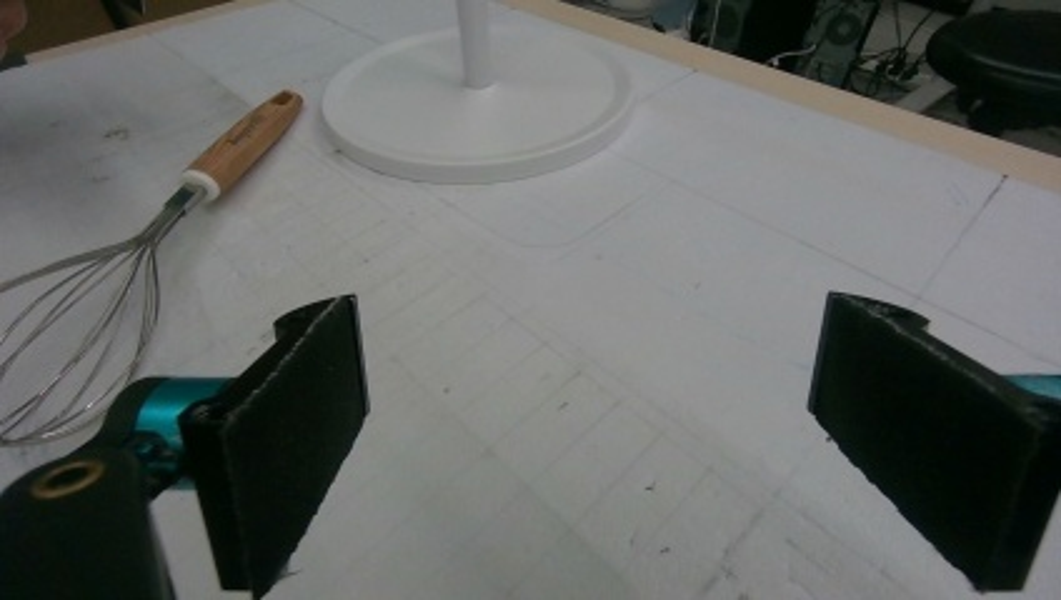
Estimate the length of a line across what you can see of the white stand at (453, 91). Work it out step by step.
True span: about 20.3 cm
Opposite edges: (326, 91), (631, 91)
Span in pixels = 631 - 326 = 305 px
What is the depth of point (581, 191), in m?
0.29
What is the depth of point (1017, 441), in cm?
6.1
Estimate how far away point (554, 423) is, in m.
0.19
